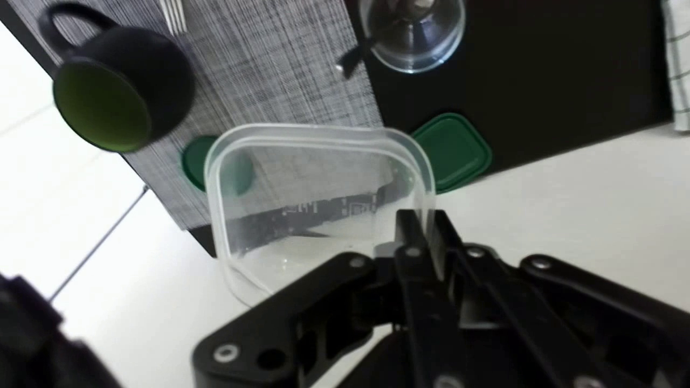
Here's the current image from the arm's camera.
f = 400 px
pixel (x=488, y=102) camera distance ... 16.5 inches
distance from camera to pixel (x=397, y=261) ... 4.9 inches
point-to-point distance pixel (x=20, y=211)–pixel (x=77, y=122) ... 19.2 inches
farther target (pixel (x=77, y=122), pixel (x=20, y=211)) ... pixel (x=20, y=211)
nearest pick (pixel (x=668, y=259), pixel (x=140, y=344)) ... pixel (x=668, y=259)
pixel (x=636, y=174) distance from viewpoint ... 16.6 inches
